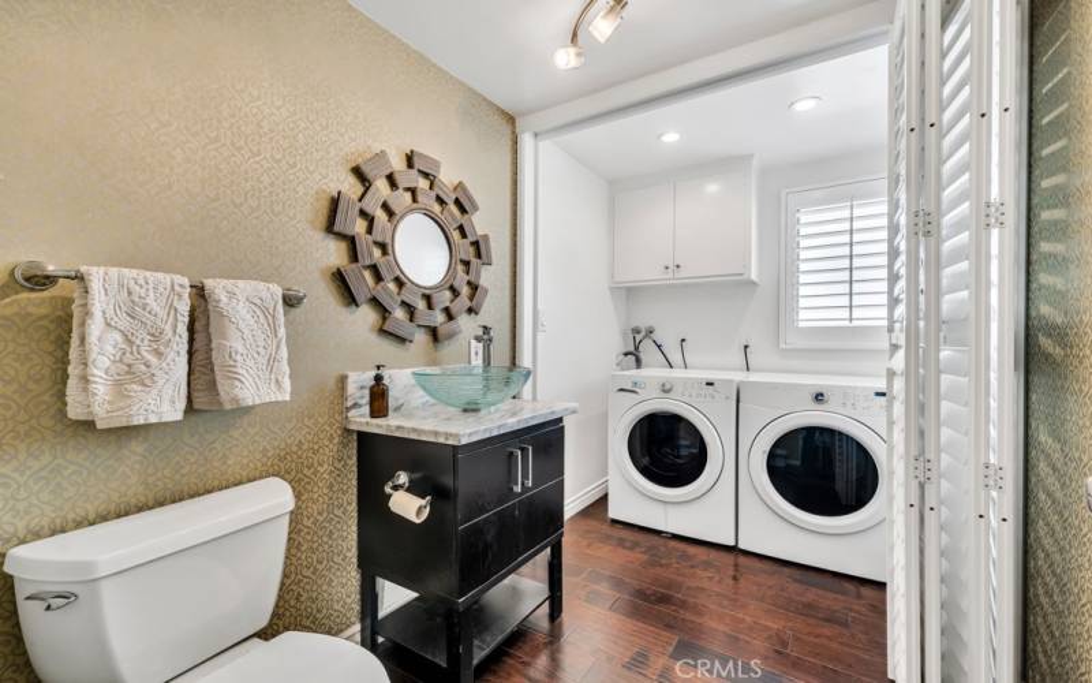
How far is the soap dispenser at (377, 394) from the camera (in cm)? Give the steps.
Opposite edges: (379, 364), (379, 418)
Real size ≈ 18.9 cm
Size in the image = 418 - 364 = 54 px
Focal length ≈ 460 px
Depth = focal length × real size / size in the image = 460 × 18.9 / 54 = 161.0 cm
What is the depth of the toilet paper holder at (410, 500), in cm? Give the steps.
Opposite edges: (389, 479), (425, 520)
Real size ≈ 15.7 cm
Size in the image = √((425 - 389)² + (520 - 479)²) = 55 px
Depth = focal length × real size / size in the image = 460 × 15.7 / 55 = 131.3 cm
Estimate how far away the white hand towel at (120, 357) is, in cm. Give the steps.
Opposite edges: (123, 267), (123, 427)
Real size ≈ 35.9 cm
Size in the image = 427 - 267 = 160 px
Depth = focal length × real size / size in the image = 460 × 35.9 / 160 = 103.2 cm
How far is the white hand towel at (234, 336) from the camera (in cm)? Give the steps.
Opposite edges: (238, 279), (238, 408)
Real size ≈ 34.2 cm
Size in the image = 408 - 279 = 129 px
Depth = focal length × real size / size in the image = 460 × 34.2 / 129 = 122.0 cm
